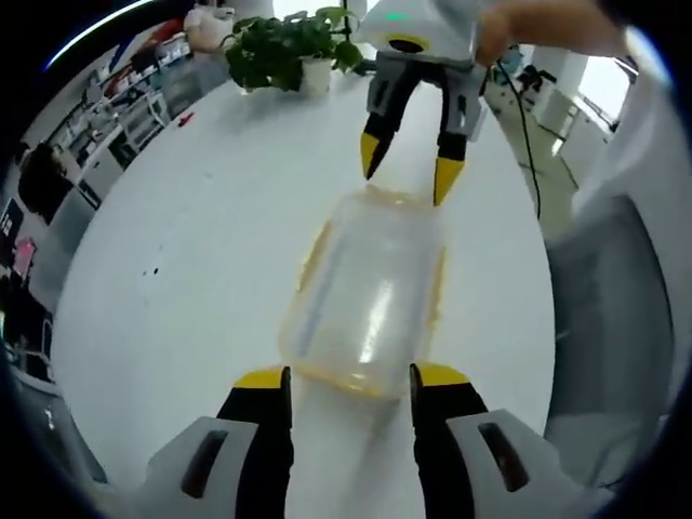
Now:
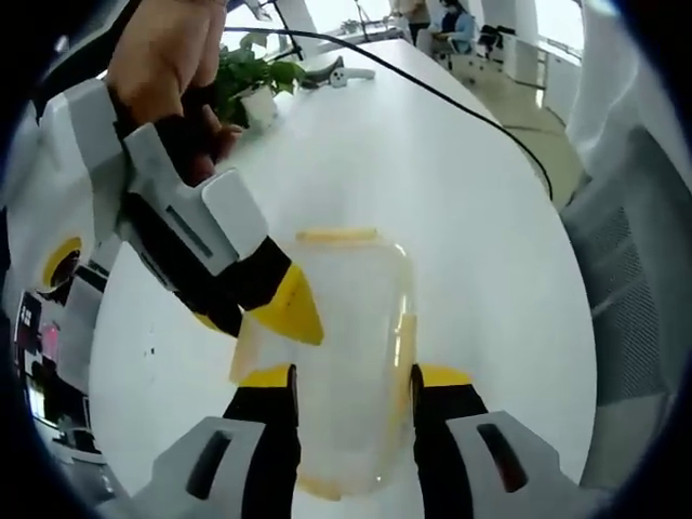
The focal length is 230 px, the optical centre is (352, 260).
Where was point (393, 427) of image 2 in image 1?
[402, 362]
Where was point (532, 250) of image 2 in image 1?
[519, 257]
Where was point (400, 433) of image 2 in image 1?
[407, 367]
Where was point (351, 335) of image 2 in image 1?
[380, 280]
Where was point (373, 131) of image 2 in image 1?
[415, 131]
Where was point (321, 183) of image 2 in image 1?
hidden
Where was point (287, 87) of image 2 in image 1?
[343, 66]
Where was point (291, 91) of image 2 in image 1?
[344, 71]
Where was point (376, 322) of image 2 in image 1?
[401, 275]
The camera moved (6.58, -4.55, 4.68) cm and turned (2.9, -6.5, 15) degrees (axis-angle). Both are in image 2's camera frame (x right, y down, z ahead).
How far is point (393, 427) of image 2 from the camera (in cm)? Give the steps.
In image 1: (402, 362)
Lens distortion: too large to triangulate
Estimated depth ≈ 15.1 cm
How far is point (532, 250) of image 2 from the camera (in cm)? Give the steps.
In image 1: (519, 257)
Lens distortion: too large to triangulate
Estimated depth ≈ 18.7 cm
